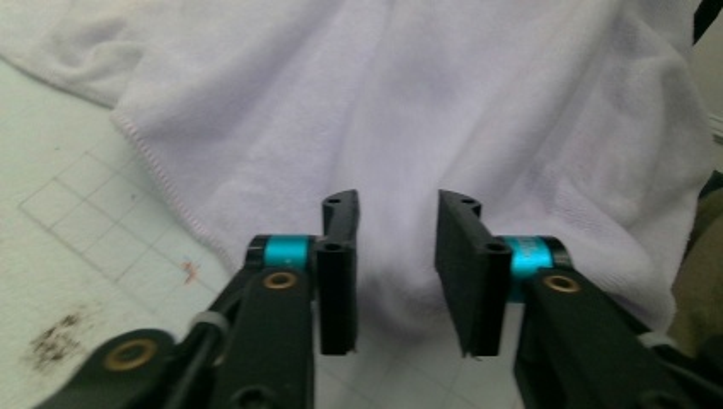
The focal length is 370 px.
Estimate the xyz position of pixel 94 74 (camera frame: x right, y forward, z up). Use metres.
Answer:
(-0.166, 0.229, 0.081)

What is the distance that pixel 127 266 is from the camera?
0.165m

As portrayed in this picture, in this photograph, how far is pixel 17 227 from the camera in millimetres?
174

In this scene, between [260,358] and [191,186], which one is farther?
[191,186]

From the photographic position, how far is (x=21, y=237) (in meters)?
0.172

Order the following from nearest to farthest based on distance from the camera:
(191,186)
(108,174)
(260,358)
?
1. (260,358)
2. (191,186)
3. (108,174)

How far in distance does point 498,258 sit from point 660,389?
31 millimetres

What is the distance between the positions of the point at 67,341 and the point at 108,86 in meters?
0.152

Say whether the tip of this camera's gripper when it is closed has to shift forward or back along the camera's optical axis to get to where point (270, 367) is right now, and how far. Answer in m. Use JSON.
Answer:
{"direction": "back", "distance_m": 0.061}

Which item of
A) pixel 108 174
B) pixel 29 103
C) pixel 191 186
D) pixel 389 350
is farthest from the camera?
pixel 29 103

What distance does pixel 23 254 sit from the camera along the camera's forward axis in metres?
0.167

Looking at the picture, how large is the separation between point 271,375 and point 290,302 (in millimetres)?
16

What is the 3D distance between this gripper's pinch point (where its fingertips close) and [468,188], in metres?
0.032

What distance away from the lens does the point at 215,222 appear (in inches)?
6.71

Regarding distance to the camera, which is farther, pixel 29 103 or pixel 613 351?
pixel 29 103

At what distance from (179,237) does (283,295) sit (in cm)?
12.7

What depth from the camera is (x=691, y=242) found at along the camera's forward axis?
0.799 feet

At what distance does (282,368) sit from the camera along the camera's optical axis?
5.2 centimetres

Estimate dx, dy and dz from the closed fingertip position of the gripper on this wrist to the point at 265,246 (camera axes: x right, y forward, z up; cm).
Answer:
(-3.1, -3.0, -0.2)

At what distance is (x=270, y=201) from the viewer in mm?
169

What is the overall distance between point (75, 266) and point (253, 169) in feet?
0.293

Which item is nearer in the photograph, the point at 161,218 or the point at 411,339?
the point at 411,339

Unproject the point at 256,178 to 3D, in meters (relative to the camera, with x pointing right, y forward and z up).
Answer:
(-0.049, 0.174, 0.012)

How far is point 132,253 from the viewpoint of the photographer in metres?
0.169

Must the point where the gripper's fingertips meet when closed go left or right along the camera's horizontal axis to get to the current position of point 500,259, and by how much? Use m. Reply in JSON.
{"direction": "right", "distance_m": 0.018}

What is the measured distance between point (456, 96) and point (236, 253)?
119 millimetres

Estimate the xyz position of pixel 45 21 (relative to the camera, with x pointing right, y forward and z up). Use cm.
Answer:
(-22.1, 25.7, 12.8)
